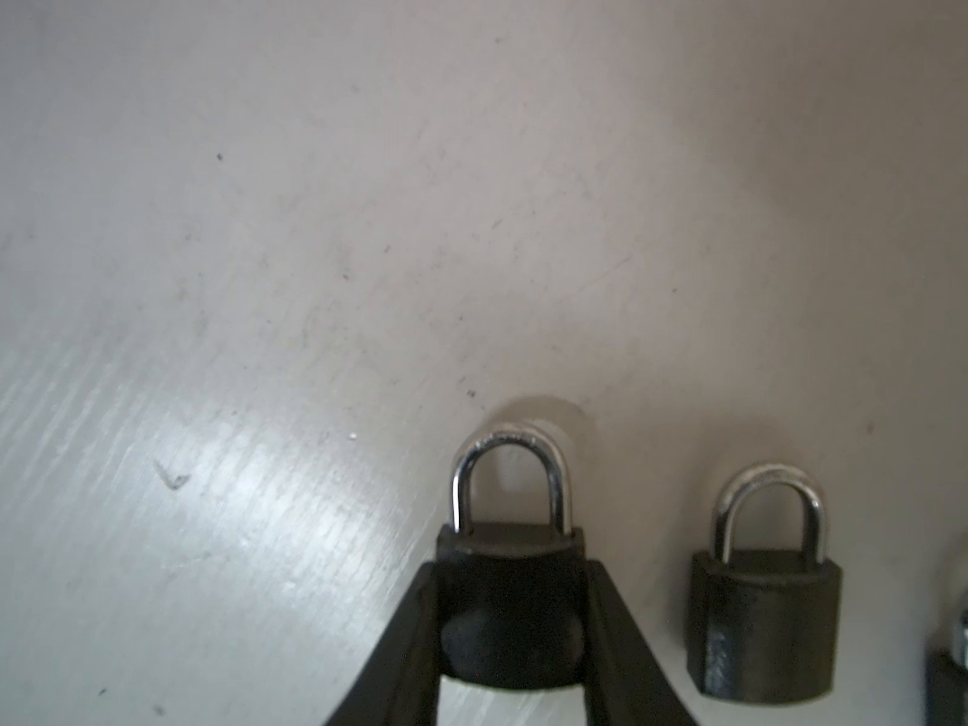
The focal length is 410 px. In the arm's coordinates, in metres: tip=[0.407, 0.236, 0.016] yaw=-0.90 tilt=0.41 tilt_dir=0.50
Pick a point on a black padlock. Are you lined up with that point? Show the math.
Black padlock: pixel (512, 576)
Spot straight below the gripper: (508, 585)
Error right in the picture ~ 0.000 m
Error up in the picture ~ 0.010 m
Picture right, in the arm's axes = (cos(yaw), sin(yaw)) = (cos(-0.90), sin(-0.90)) = (0.622, -0.783)
Picture up, in the arm's axes = (-sin(yaw), cos(yaw)) = (0.783, 0.622)
Move = error right * picture right + error up * picture up = 0.000 * (0.622, -0.783) + 0.010 * (0.783, 0.622) = (0.008, 0.006) m
Goal = tip + move = (0.407, 0.236) + (0.008, 0.006) = (0.415, 0.242) m
Distance to move = sqrt(0.008**2 + 0.006**2) = 0.010 m
Lined up (within 0.02 m)? 0.010 < 0.02, so yes
